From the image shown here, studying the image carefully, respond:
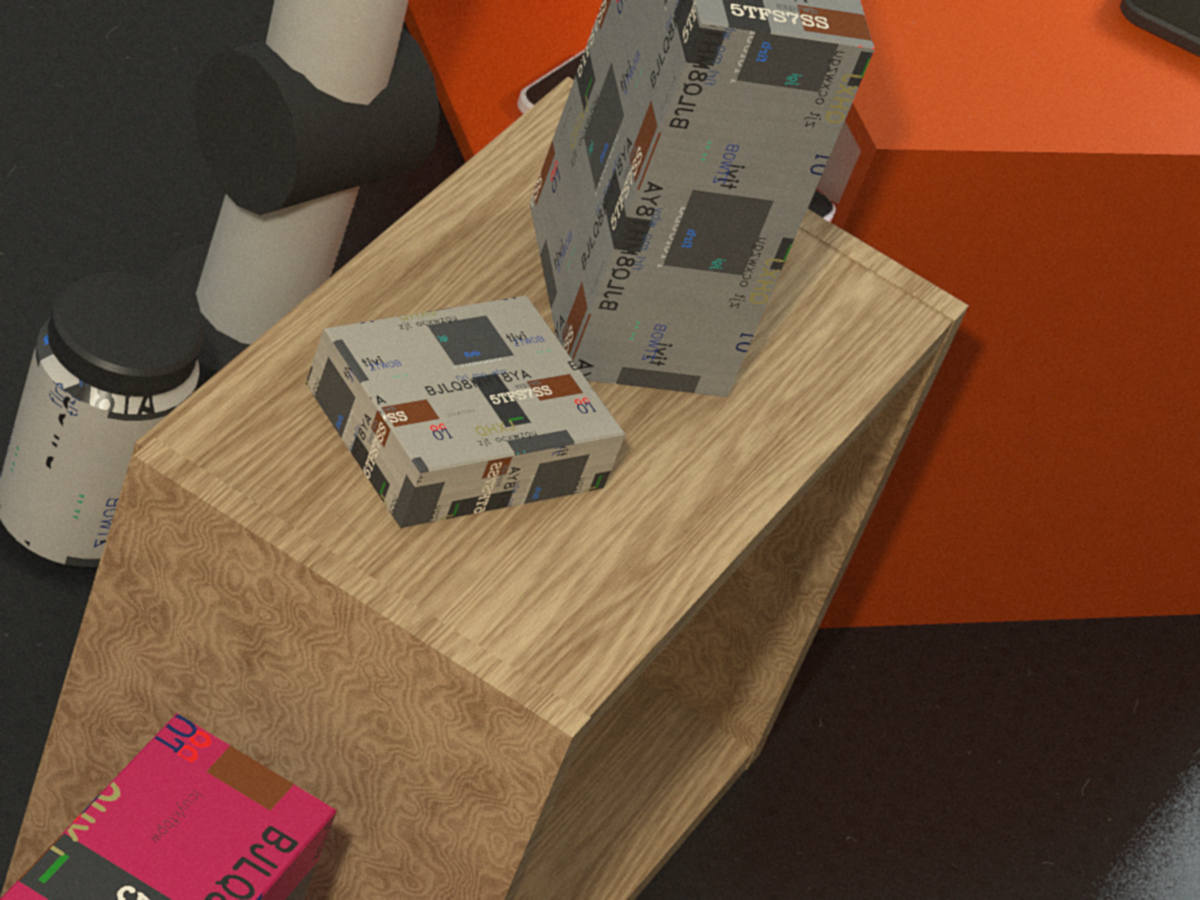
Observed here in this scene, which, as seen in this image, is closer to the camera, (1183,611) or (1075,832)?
(1075,832)

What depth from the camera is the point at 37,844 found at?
1476 millimetres

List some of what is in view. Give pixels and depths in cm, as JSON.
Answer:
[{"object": "jar", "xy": [93, 408], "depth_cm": 160.8}]

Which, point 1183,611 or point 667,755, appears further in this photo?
point 1183,611

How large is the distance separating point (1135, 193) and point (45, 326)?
0.44m

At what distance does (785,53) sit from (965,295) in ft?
1.02

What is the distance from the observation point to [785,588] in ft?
5.38

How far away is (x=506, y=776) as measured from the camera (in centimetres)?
134.2

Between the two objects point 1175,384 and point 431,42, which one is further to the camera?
point 431,42

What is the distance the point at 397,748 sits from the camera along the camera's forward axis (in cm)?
136.1

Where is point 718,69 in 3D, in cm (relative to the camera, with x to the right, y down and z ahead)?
(3.9, -12.5, 135.7)

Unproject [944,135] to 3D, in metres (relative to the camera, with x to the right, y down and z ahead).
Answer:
(0.133, -0.121, 1.589)

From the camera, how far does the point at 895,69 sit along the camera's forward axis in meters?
1.61

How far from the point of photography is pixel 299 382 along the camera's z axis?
1.41m

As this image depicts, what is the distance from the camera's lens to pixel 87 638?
55.49 inches

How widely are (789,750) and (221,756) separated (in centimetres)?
43.9

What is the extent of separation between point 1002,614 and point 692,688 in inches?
7.25

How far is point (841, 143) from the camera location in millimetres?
1969
